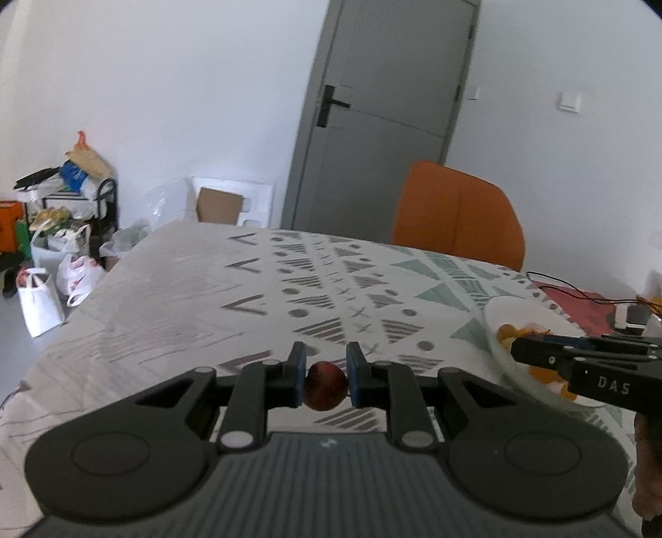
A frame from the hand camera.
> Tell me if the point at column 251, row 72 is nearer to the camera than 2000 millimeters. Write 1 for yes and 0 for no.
1
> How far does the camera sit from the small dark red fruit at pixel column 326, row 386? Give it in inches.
4.9
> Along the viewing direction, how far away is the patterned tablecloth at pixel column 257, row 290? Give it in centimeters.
32.6
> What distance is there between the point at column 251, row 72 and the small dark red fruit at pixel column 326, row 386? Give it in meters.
1.659
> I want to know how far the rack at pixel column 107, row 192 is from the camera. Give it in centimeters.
131.1
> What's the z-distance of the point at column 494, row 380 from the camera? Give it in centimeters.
26.7
